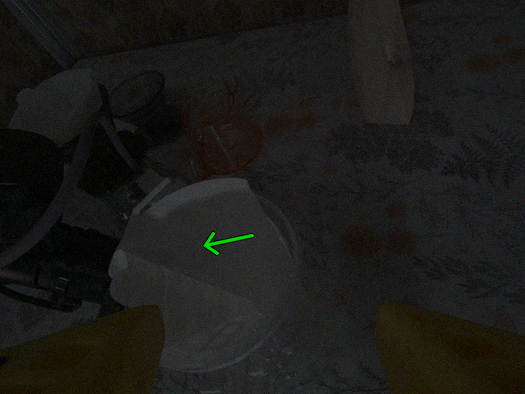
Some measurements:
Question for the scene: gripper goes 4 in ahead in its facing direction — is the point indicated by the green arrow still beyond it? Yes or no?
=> no
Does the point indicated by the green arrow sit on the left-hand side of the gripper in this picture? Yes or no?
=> yes
